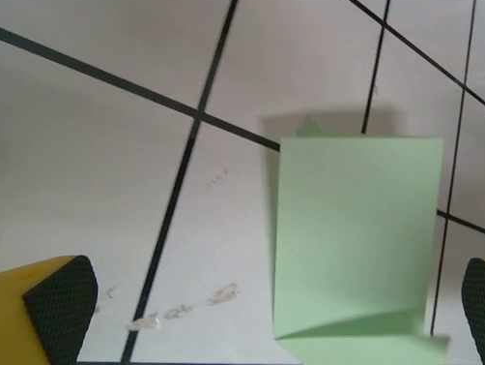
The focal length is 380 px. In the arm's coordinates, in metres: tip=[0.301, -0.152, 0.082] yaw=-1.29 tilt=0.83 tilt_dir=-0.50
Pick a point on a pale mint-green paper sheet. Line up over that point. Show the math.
Pale mint-green paper sheet: at (357, 196)
Where the gripper would land: (165, 234)
Error right in the picture ≈ 0.093 m
Error up in the picture ≈ 0.013 m
Picture right, in the arm's axes = (cos(yaw), sin(yaw)) = (cos(-1.29), sin(-1.29)) = (0.277, -0.961)
Picture up, in the arm's axes = (-sin(yaw), cos(yaw)) = (0.961, 0.277)
Move = error right * picture right + error up * picture up = 0.093 * (0.277, -0.961) + 0.013 * (0.961, 0.277) = (0.038, -0.086) m
Target = tip + move = (0.301, -0.152) + (0.038, -0.086) = (0.339, -0.238) m
Length of the move = sqrt(0.038^2 + (-0.086)^2) = 0.094 m
Lined up already (within 0.02 m)? 0.094 >= 0.02, so no
